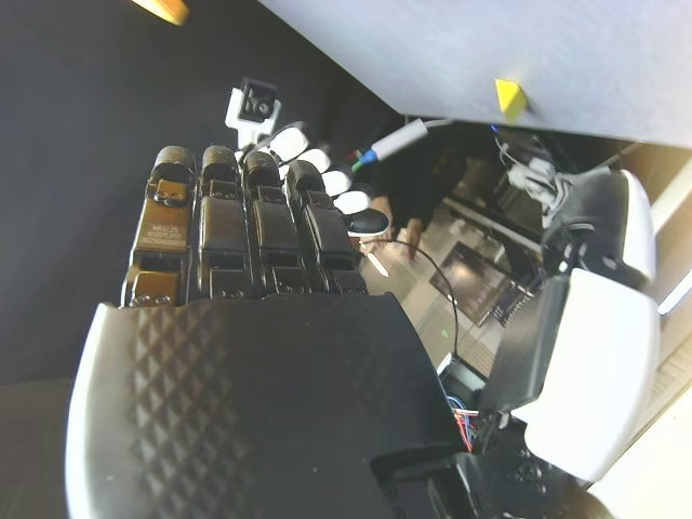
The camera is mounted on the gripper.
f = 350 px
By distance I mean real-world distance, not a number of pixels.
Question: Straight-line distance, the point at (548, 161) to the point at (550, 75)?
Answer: The vector from the point at (548, 161) to the point at (550, 75) has a length of 1019 mm.

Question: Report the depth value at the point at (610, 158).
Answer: From the lens, the point at (610, 158) is about 1095 mm away.

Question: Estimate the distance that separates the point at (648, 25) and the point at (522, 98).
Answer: Between the point at (648, 25) and the point at (522, 98), the distance is 190 mm.

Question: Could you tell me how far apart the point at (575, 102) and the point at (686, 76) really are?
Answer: Measured point to point, the point at (575, 102) and the point at (686, 76) are 121 mm apart.

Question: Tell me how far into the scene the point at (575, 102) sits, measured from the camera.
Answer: The z-distance from the camera to the point at (575, 102) is 317 mm.

